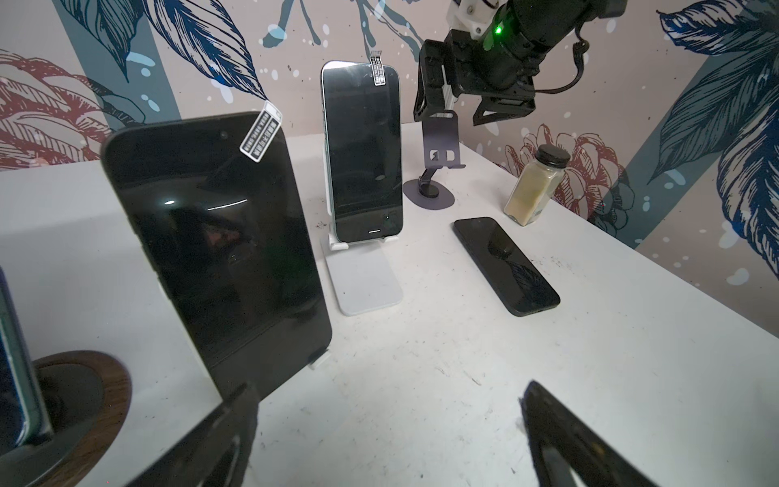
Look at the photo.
How far does the TCP still need to travel forward to reach the level of the white stand seen at (366, 286)?

17.1 centimeters

The gripper must shift which way to line up with the white stand seen at (366, 286), left or right?

left

Can you confirm the dark phone seen at (212, 207) lies to the right of the end effector? Write 1 for yes and 0 for no.

0

Distance the end effector must still advance to come level with the dark phone seen at (212, 207)?

5.8 centimeters

Robot, how far up or down in your own frame do you need to shift to line up with the dark phone seen at (212, 207)?

up: 4.3 centimeters

